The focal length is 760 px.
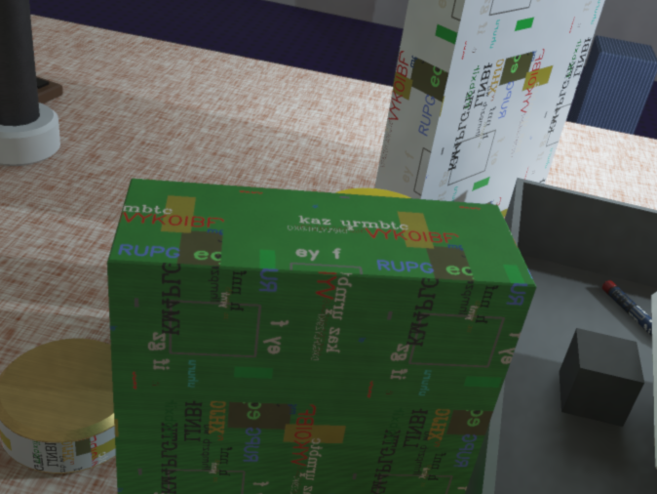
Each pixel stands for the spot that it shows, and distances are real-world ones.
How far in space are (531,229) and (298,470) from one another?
1.341 ft

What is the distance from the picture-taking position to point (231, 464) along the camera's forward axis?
1.093 ft

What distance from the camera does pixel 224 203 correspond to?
307mm

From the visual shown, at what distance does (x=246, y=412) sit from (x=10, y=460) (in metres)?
0.213

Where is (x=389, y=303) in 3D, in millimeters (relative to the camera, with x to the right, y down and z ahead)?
(23, 21, 287)

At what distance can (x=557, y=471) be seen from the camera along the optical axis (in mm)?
492

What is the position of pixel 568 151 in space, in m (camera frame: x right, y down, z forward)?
(0.283, -0.112, 0.895)

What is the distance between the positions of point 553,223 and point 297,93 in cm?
39.2

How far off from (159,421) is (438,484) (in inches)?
5.13

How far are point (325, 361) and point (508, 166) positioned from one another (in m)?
0.452

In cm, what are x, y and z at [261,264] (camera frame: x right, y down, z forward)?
(-2.4, 0.6, 27.7)

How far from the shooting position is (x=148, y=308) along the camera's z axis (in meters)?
0.280

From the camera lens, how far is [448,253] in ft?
0.976

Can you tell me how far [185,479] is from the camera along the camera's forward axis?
1.105 feet

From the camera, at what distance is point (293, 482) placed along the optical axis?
1.126 ft

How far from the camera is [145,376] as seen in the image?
0.300 m

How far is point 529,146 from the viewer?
71.4 centimetres

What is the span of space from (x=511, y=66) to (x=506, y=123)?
57 millimetres
